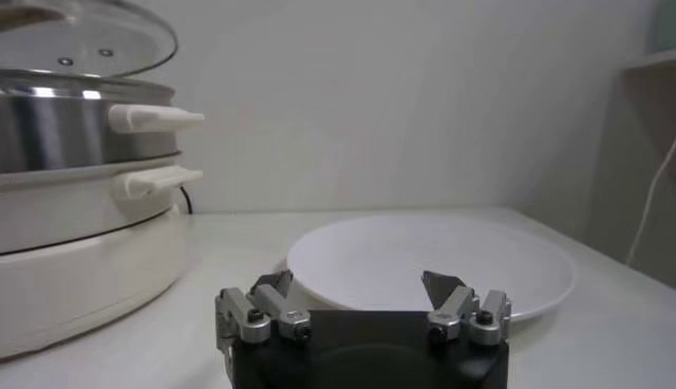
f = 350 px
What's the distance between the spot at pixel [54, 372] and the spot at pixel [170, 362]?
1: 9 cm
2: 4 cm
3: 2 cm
1
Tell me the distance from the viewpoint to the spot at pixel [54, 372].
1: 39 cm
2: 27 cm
2
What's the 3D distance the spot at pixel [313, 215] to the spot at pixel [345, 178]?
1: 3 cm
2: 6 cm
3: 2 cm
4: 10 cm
4
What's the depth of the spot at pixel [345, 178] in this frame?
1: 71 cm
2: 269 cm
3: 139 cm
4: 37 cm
1
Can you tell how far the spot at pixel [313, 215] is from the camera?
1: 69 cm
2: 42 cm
1
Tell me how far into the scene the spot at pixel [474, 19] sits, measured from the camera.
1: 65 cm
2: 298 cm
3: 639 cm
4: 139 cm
1
